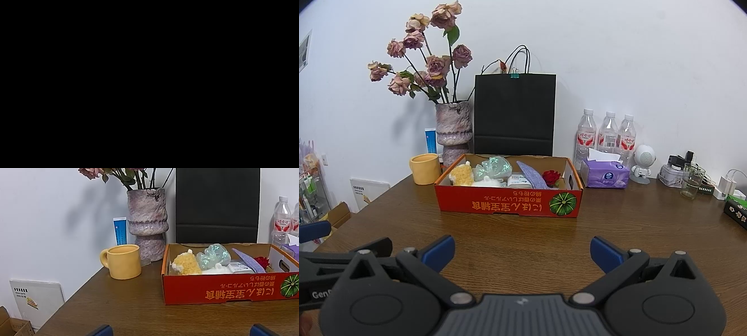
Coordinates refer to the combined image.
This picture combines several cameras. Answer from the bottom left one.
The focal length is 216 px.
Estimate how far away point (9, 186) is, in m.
0.759
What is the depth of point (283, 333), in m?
0.349
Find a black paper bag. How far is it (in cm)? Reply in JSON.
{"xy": [217, 200], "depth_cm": 60.4}
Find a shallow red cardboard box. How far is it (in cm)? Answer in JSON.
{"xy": [234, 291], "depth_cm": 44.4}
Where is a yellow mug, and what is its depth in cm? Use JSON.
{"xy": [123, 261], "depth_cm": 56.4}
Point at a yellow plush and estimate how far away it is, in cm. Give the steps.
Position in the image: (187, 262)
Edge pixels: (174, 270), (196, 260)
Size in pixels = √((196 - 174)² + (270 - 260)²) = 24 px
Physical size ≈ 5.2 cm
Depth = focal length · physical size / size in pixels = 216 · 5.2 / 24 = 46.8 cm
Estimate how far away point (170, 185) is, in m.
0.712
